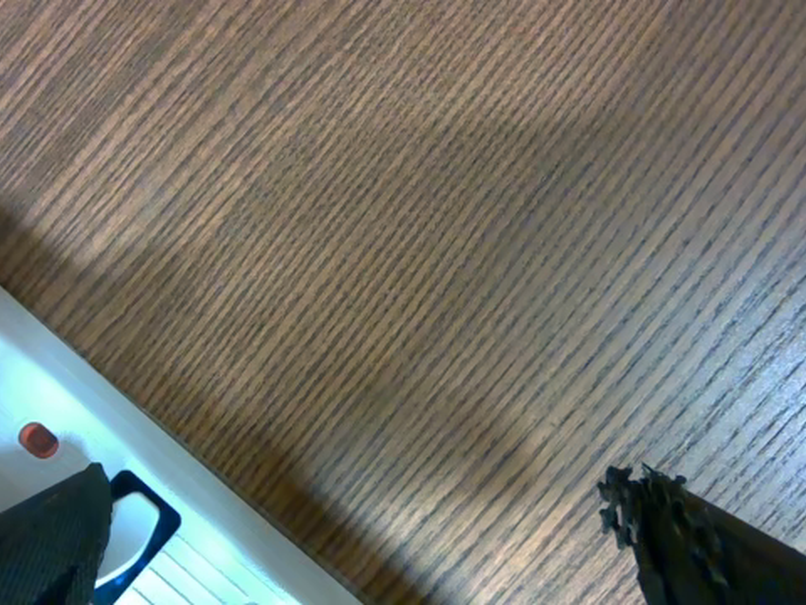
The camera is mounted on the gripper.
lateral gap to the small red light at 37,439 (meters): left by 0.063
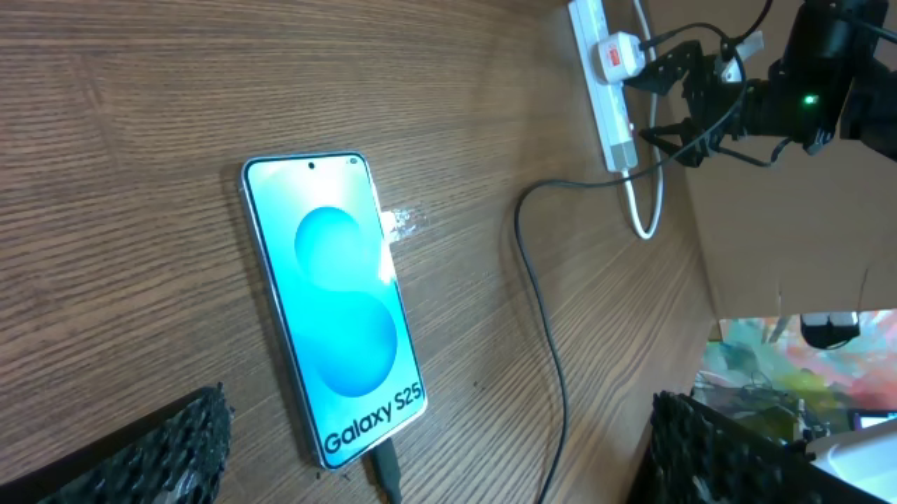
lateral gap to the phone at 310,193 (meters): left by 0.066
